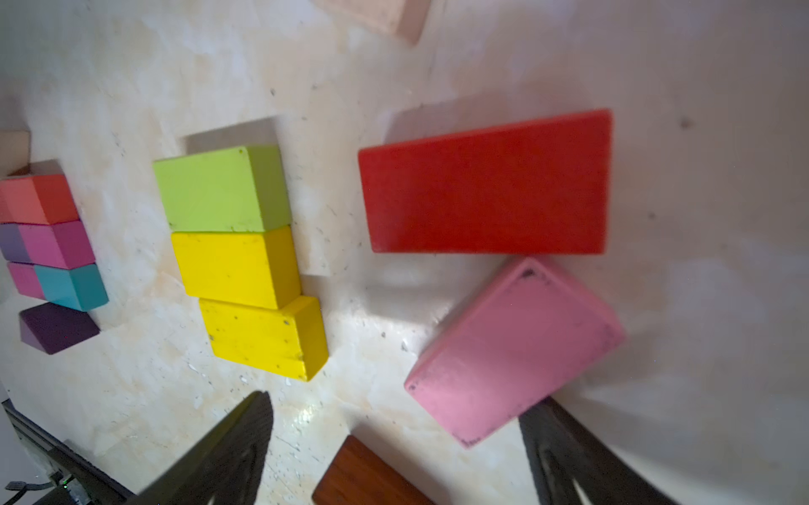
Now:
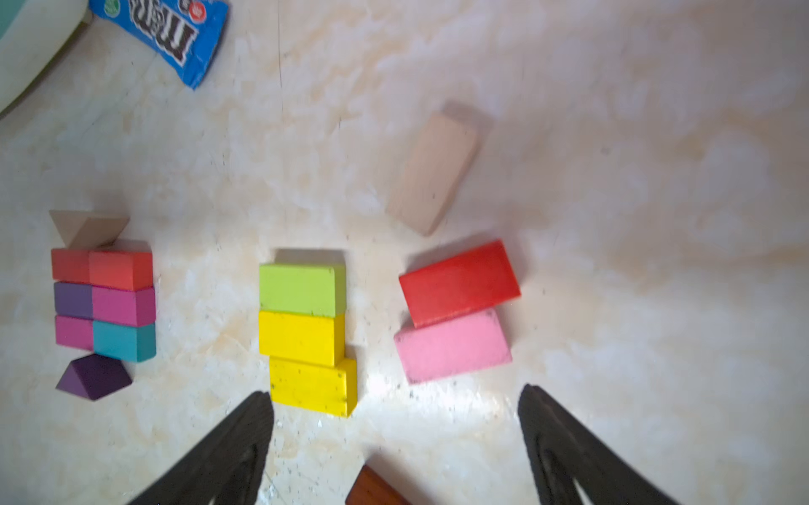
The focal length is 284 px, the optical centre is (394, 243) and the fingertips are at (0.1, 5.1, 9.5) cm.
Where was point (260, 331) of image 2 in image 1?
[179, 263]
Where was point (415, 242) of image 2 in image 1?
[387, 67]
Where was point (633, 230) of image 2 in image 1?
out of view
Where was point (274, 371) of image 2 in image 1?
[208, 318]
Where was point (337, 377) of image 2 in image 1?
[284, 325]
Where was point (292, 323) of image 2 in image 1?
[212, 248]
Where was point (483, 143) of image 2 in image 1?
out of view
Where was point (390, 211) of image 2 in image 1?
[331, 3]
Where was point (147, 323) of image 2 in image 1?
[83, 264]
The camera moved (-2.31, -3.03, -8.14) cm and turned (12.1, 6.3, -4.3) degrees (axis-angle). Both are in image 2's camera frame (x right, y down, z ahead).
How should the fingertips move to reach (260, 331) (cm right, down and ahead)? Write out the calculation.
Match in image 1: (179, 263)
Lens distortion: small
Corrected for the turn = (179, 263) rotated by (-12.1, -6.3, 4.3) degrees = (113, 310)
Disparity in x = 113 - 260 = -147 px
Pixels from centre = 113 - 394 = -281 px
Depth = (focal length × move right - pixels from centre × move ahead) / disparity = (284 × (-2.31) - (-281) × (-8.14)) / (-147) = (-656.04 - 2287.34) / (-147) = -2943.38 / (-147) = 20.0 cm
Right of the camera ≈ -9.5 cm
Down from the camera ≈ 5.9 cm
From the fingertips = (right, down, depth) - fingertips = (-9.5, 5.9, 20.0) - (0.1, 5.1, 9.5) = (-9.6, 0.8, 10.5) cm
Between the fingers? no
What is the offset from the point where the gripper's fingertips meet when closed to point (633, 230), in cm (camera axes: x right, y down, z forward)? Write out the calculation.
Match in image 1: out of view, so can't triangulate
Estimated depth ≈ 14.3 cm
Right of the camera = (x - centre x) × depth / focal length = (633 - 394) × 14.3 / 284 = 12.0 cm
Down from the camera = (y - centre y) × depth / focal length = (230 - 243) × 14.3 / 284 = -0.7 cm
From the fingertips = (right, down, depth) - fingertips = (12.0, -0.7, 14.3) - (0.1, 5.1, 9.5) = (11.9, -5.8, 4.8) cm
Between the fingers? no
